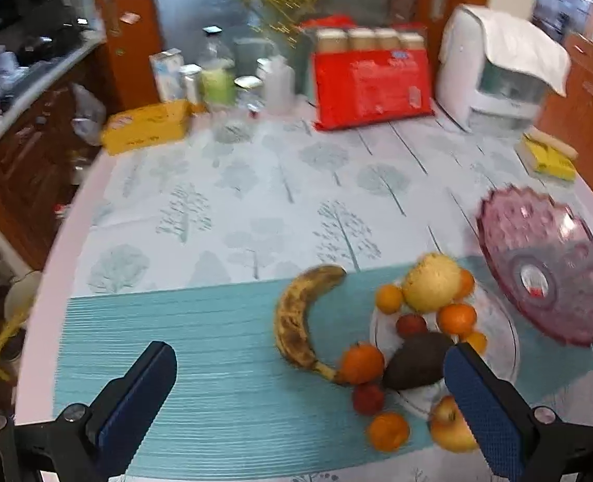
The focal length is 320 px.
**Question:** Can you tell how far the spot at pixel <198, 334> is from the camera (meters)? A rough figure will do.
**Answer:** 0.35 m or so.

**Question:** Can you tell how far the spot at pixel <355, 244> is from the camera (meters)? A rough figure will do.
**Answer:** 0.44 m or so.

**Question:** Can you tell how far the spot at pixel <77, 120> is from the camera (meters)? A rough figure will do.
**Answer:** 1.42 m or so.

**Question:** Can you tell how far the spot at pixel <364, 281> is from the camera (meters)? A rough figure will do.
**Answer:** 0.40 m or so.

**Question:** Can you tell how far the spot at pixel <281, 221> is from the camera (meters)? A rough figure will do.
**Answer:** 0.46 m or so.

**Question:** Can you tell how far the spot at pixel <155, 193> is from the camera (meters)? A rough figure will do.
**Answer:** 0.51 m or so.

